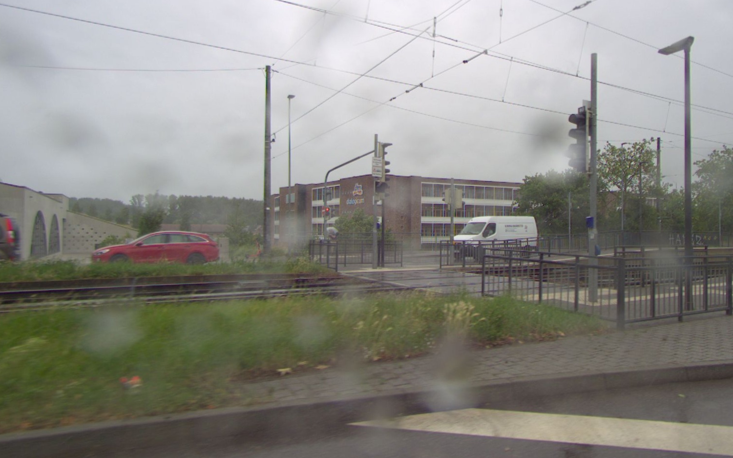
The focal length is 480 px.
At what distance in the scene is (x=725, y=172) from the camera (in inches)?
2234

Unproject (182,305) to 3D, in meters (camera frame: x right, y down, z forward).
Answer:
(-2.26, 0.91, 6.10)

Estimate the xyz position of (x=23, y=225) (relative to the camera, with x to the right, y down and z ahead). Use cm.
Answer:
(-981, -11, 1435)

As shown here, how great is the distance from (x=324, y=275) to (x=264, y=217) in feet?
62.5

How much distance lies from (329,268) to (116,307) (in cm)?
829

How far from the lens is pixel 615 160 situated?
5200cm

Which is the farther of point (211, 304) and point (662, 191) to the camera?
point (662, 191)

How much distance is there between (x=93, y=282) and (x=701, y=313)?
12.4 meters

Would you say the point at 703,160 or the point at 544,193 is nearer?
the point at 544,193

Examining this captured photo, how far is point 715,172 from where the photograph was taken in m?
56.1

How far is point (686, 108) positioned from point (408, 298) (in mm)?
5878

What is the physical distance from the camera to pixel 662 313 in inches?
271

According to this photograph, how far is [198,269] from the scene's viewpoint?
42.0 ft

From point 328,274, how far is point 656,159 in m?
45.6

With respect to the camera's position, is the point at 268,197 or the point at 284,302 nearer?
the point at 284,302

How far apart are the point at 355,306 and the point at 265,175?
1039 inches

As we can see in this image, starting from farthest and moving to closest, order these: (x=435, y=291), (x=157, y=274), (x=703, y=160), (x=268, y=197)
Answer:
(x=703, y=160) → (x=268, y=197) → (x=157, y=274) → (x=435, y=291)

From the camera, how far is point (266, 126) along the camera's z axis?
3159cm

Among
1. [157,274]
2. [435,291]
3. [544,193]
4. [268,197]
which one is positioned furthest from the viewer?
[544,193]

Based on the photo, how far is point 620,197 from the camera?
49.0 meters

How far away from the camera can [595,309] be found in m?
6.71

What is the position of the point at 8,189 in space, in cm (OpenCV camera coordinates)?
(-5536, -595, 7770)

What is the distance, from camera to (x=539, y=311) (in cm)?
638
